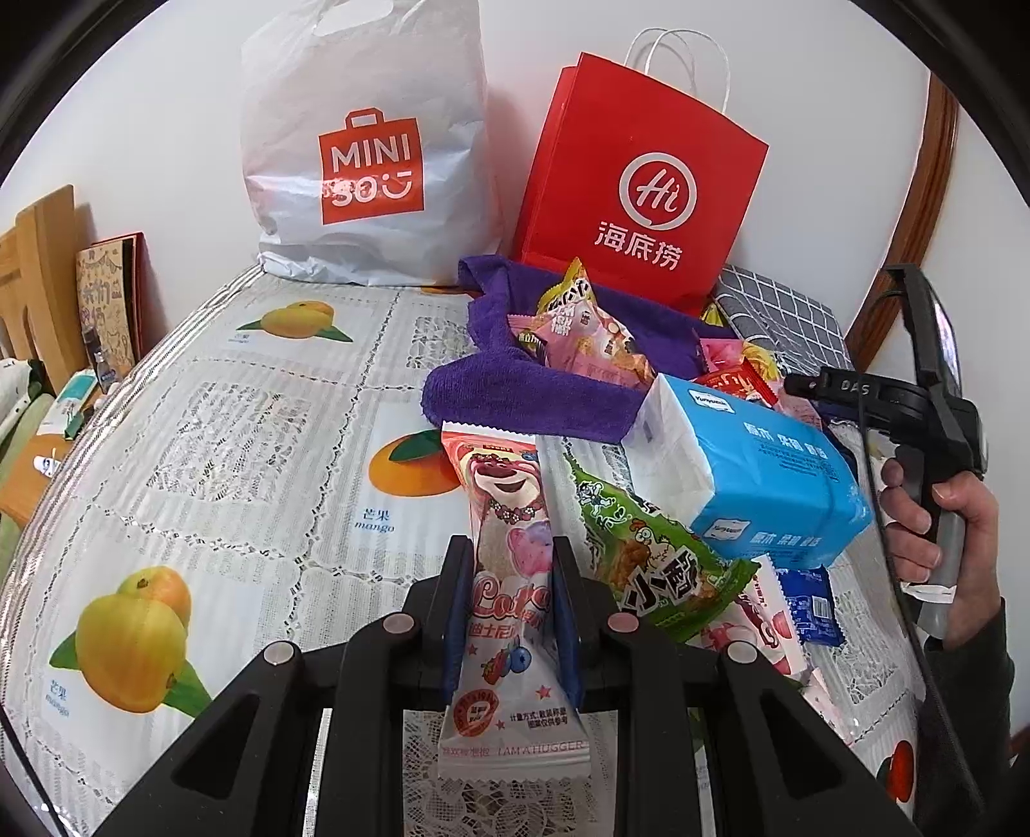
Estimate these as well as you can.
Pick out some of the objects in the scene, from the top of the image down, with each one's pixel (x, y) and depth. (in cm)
- red paper bag: [633, 176]; 29.9 cm
- checkered cloth: [803, 335]; 46.0 cm
- red snack packet: [743, 381]; 27.2 cm
- purple towel: [499, 385]; 20.3 cm
- blue tissue pack: [750, 479]; 14.9 cm
- green snack bag: [653, 567]; 12.2 cm
- small blue packet: [808, 594]; 15.7 cm

